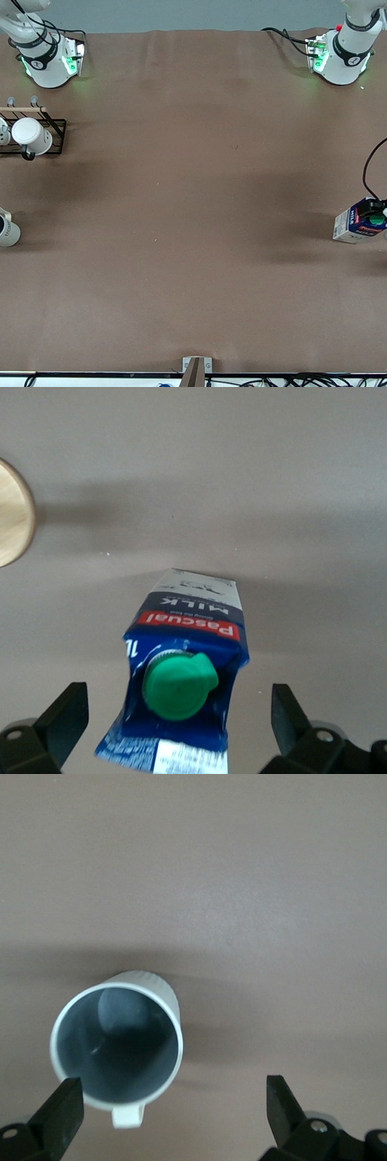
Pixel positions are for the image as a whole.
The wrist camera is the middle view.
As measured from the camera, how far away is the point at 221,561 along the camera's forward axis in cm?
33.9

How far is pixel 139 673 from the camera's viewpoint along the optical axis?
0.157m

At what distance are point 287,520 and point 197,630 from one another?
8.04 inches

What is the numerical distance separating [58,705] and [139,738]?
50 mm

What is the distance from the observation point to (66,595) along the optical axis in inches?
14.00

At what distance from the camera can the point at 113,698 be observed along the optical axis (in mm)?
381

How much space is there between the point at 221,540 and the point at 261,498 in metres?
0.059

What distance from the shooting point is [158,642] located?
0.513 feet

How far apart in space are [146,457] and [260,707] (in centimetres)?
31.2

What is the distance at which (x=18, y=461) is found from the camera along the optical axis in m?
0.327

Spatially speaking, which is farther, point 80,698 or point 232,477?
point 232,477

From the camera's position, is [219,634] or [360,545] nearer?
[219,634]

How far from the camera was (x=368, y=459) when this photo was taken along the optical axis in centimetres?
31.0

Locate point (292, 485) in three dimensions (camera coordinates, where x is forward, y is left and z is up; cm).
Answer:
(31.8, -10.1, 9.8)

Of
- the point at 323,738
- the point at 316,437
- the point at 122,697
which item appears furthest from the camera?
the point at 122,697

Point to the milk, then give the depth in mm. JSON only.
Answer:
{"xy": [181, 669], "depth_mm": 149}

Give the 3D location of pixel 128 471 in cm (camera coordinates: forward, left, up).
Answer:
(32.4, 6.7, 11.3)

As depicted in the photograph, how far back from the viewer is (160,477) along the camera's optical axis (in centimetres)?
32.3
